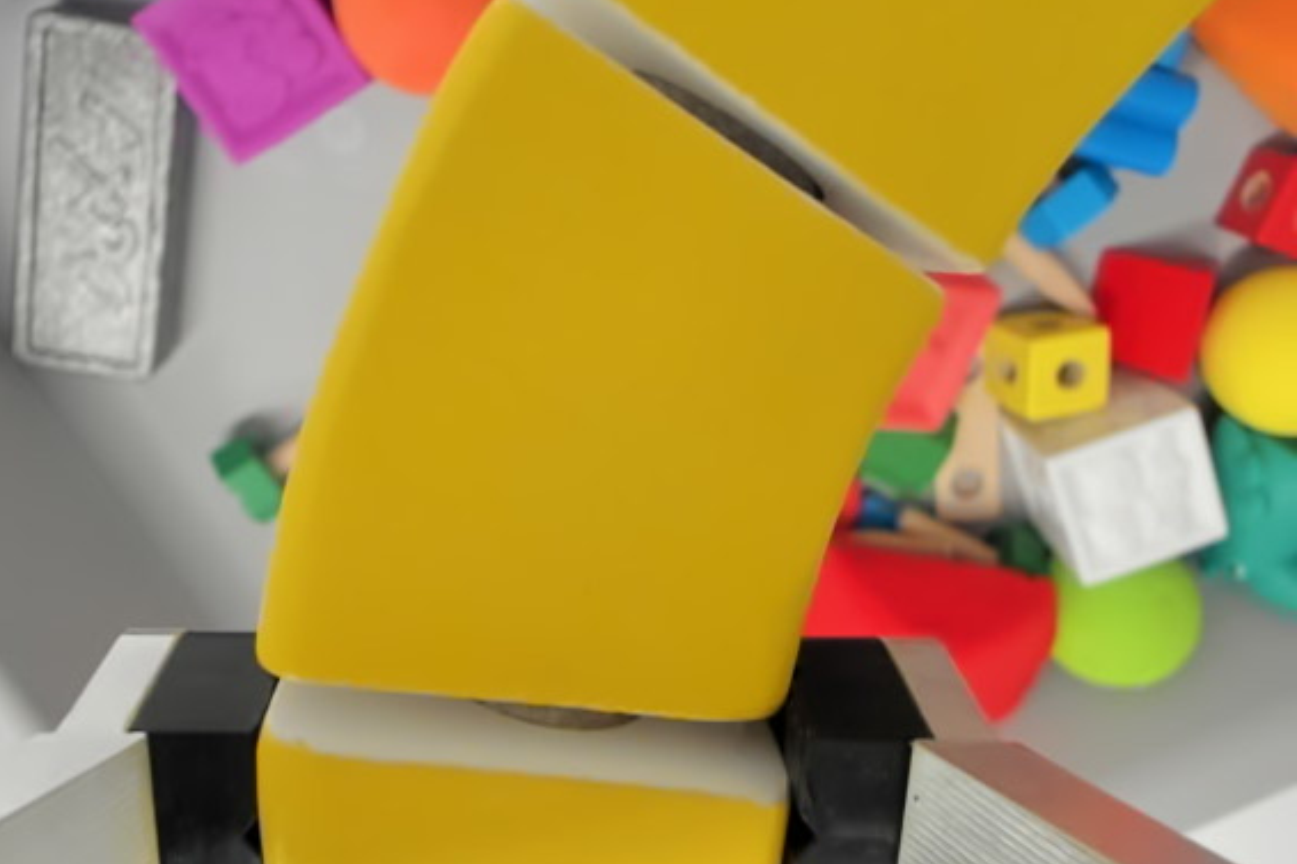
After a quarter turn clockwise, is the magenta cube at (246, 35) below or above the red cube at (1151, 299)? Above.
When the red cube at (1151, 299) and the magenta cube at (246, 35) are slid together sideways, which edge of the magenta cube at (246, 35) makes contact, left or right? Right.
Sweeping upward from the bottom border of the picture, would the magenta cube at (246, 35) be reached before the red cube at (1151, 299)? No.
